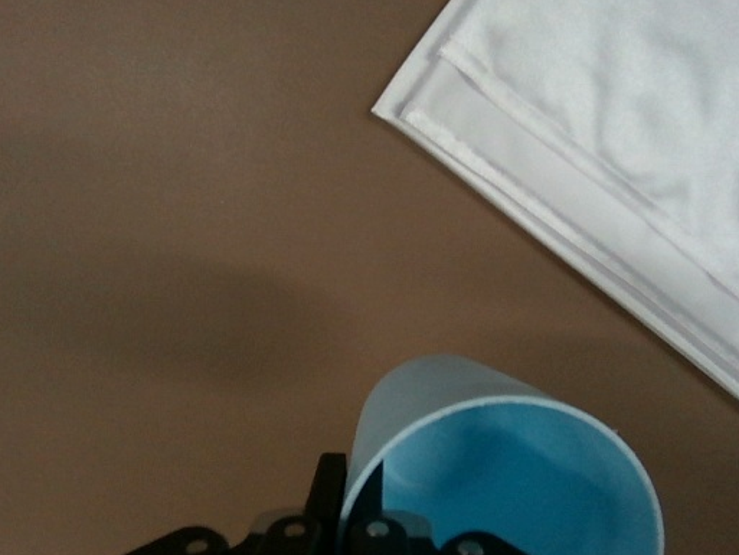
- From the camera's point of view, is the surface at (392, 375) more than 50 cm away?
- no
- Camera distance of the surface at (180, 159), in centimeters? Tell me briefly.
- Close to 32.5 cm.
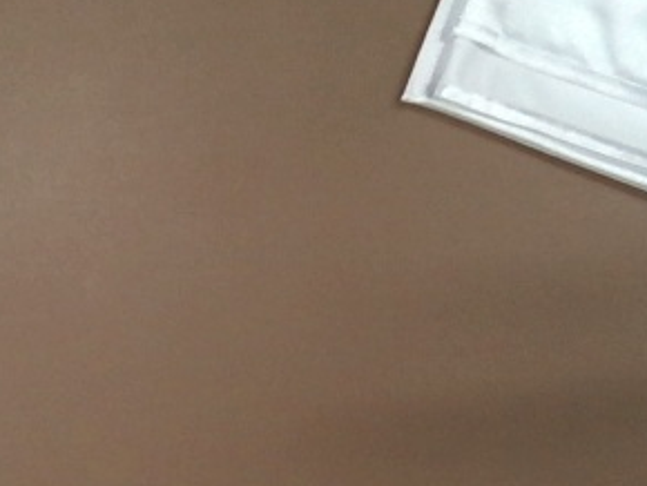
- From the camera's point of view, is the surface at (621, 310) more than 40 cm away?
- yes
- Camera distance of the surface at (570, 453), in centimeters? Tell me briefly.
- Close to 63.1 cm.
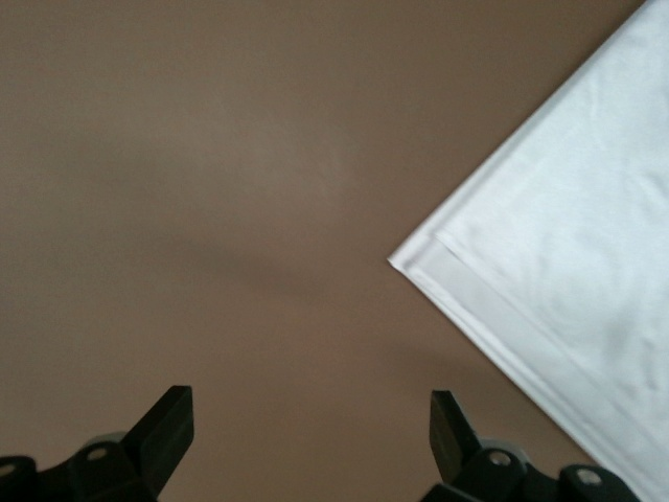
- From the camera's point of view, is the surface at (69, 466) more than 20 cm away?
- no
- Camera distance of the surface at (87, 487), in centimeters? Tell me briefly.
- Close to 9.0 cm.
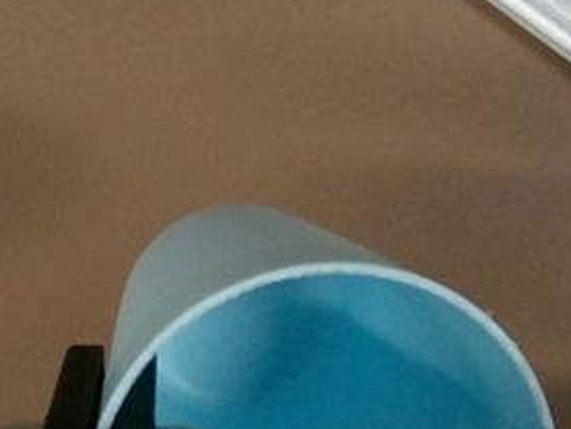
- From the camera's point of view, is the surface at (483, 3) more than 10 cm away?
- yes
- Camera distance of the surface at (161, 386), in centimeters? Tell me briefly.
- Close to 21.6 cm.
